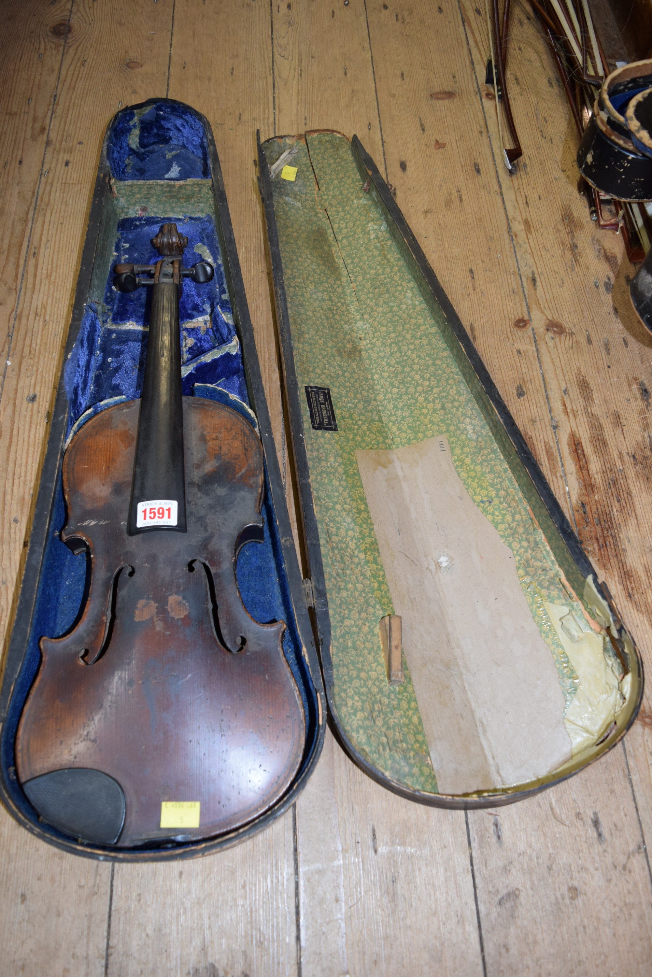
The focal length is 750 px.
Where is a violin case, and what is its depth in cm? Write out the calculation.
Location: (424, 512)
Opposite edges: (297, 136), (522, 795)
Apparent size = √((522 - 297)² + (795 - 136)²) = 696 px
Real size ≈ 61.0 cm
Depth = focal length · real size / apparent size = 750 · 61.0 / 696 = 65.7 cm
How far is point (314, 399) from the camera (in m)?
0.709
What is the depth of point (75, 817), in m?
0.487
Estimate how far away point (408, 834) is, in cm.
60.5
